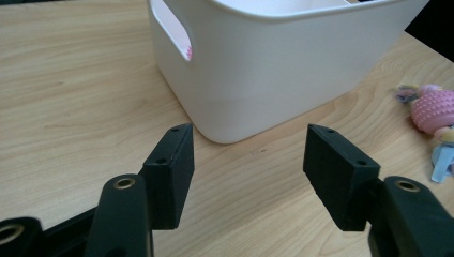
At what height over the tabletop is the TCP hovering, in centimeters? 11.6 centimeters
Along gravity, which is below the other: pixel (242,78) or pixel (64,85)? pixel (64,85)
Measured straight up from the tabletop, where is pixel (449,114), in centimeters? 4.6 centimeters
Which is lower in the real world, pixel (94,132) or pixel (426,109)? pixel (94,132)
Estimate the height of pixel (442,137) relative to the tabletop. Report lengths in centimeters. 2.7 centimeters
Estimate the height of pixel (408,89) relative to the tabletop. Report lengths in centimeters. 1.9 centimeters
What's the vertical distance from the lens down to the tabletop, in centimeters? 21.0 centimeters
